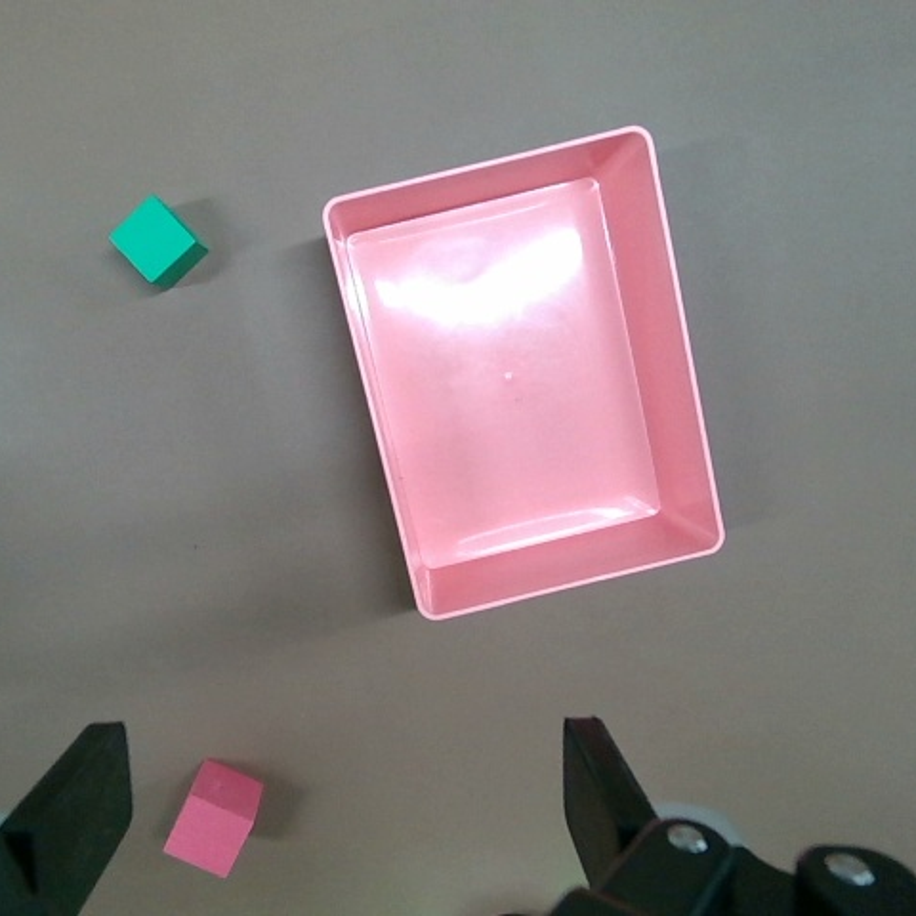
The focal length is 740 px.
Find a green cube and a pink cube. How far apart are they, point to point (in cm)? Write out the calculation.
Green cube: at (159, 247), depth ≈ 57.4 cm
Pink cube: at (214, 821), depth ≈ 63.1 cm
Offset in the image plane ≈ 47.8 cm
Depth offset = 63.1 - 57.4 = 5.7 cm
Straight-line distance = sqrt(offset in the image plane^2 + depth offset^2) = sqrt(47.8^2 + 5.7^2) = 48.1 cm
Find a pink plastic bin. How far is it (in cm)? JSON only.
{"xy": [512, 287], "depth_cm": 62.6}
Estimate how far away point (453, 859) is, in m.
0.70
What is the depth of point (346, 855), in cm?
70.2
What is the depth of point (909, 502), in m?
0.66
